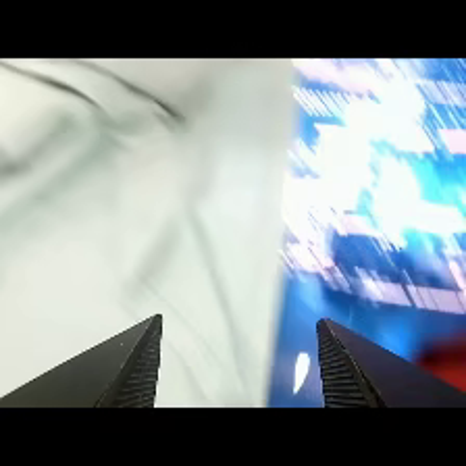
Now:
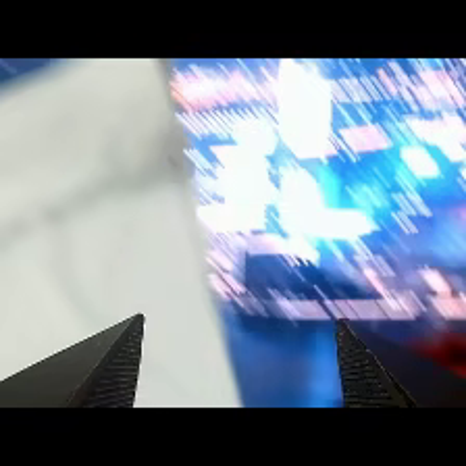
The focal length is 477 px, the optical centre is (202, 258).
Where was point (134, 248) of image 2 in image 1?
[195, 198]
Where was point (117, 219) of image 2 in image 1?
[184, 167]
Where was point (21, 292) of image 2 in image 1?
[74, 221]
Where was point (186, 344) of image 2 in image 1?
[227, 298]
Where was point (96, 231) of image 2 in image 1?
[161, 176]
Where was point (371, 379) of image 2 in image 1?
on the gripper
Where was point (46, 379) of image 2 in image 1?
on the gripper
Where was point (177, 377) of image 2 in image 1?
[212, 328]
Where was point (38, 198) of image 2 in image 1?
[109, 133]
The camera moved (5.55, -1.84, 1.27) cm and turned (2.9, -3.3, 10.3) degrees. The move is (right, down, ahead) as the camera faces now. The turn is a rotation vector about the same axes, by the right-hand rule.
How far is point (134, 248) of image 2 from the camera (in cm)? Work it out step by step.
In image 1: (195, 198)
Lens distortion: small
Without the rotation = (195, 198) rotated by (-2.9, 3.3, -10.3) degrees = (214, 222)
Disparity in x = 214 − 134 = 80 px
Pixels from centre = 214 − 202 = 12 px
Depth = (focal length × move right − pixels from centre × move ahead) ÷ disparity = (477 × 5.55 − 12 × 1.27) ÷ 80 = (2647.35 − 15.24) ÷ 80 = 2632.11 ÷ 80 = 32.9 cm
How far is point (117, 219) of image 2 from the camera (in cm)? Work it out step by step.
In image 1: (184, 167)
Lens distortion: small
Without the rotation = (184, 167) rotated by (-2.9, 3.3, -10.3) degrees = (198, 194)
Disparity in x = 198 − 117 = 81 px
Pixels from centre = 198 − 202 = -4 px
Depth = (focal length × move right − pixels from centre × move ahead) ÷ disparity = (477 × 5.55 − (-4) × 1.27) ÷ 81 = (2647.35 − (-5.08)) ÷ 81 = 2652.43 ÷ 81 = 32.7 cm
